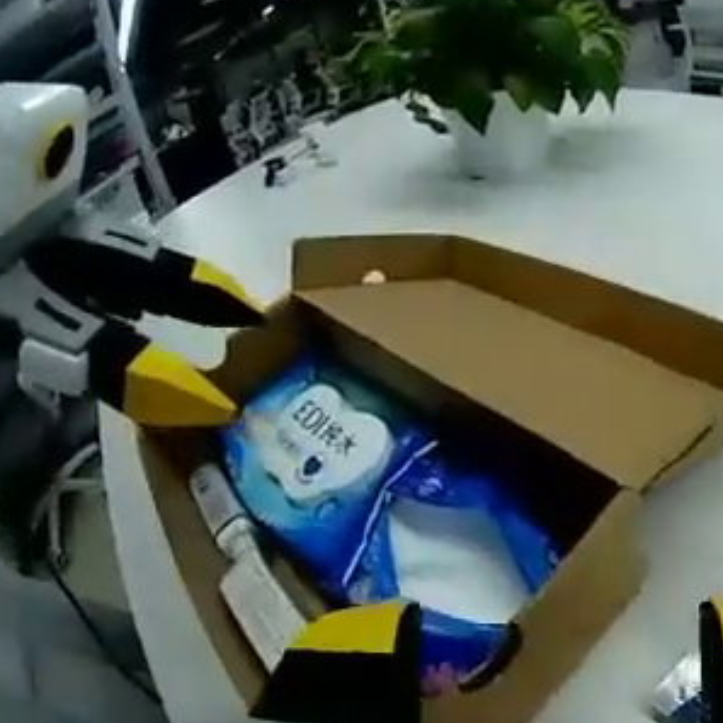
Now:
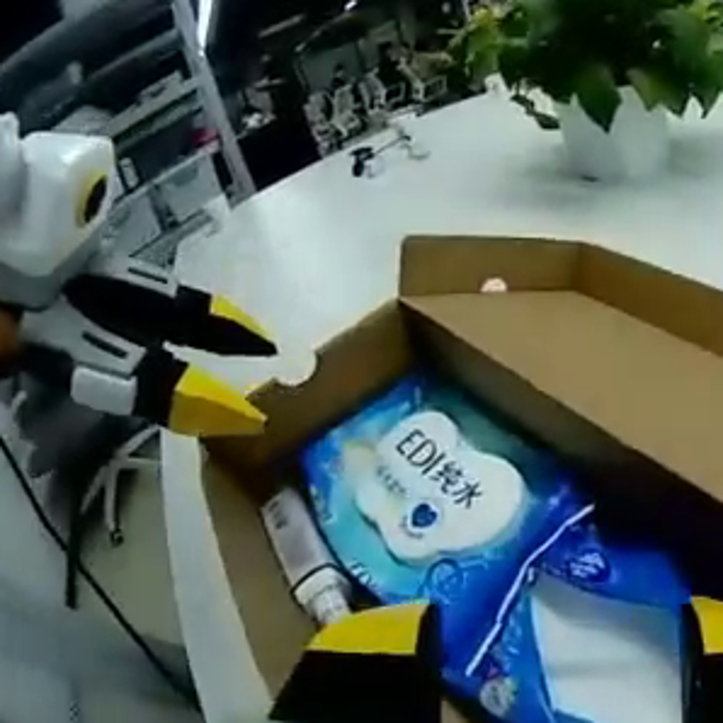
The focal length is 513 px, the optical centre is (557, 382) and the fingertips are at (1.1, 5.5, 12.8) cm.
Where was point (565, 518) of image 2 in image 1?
[413, 452]
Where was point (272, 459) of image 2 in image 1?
[197, 438]
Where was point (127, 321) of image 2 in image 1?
[90, 289]
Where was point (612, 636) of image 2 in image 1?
[450, 543]
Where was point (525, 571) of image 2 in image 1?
[383, 495]
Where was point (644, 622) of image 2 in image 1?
[472, 528]
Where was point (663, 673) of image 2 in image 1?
[487, 568]
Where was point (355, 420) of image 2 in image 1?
[260, 399]
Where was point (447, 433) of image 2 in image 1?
[332, 400]
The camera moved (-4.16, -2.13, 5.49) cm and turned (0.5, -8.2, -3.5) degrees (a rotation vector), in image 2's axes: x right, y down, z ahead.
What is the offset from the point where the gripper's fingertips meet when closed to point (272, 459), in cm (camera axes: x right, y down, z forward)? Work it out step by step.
Same point in image 1: (197, 438)
Lens distortion: too large to triangulate
Estimated depth ≈ 27.8 cm
Right of the camera ≈ -17.5 cm
Down from the camera ≈ 4.8 cm
From the fingertips = (right, down, depth) - fingertips = (-17.5, 4.8, 27.8) - (1.1, 5.5, 12.8) = (-18.6, -0.7, 15.0) cm
Would closing now pinch that exact spot? no
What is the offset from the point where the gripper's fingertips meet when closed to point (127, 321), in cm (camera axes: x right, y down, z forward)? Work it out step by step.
Same point in image 1: (90, 289)
Lens distortion: too large to triangulate
Estimated depth ≈ 19.9 cm
Right of the camera ≈ -22.8 cm
Down from the camera ≈ -3.2 cm
From the fingertips = (right, down, depth) - fingertips = (-22.8, -3.2, 19.9) - (1.1, 5.5, 12.8) = (-23.9, -8.7, 7.1) cm
Would closing now pinch that exact spot? no
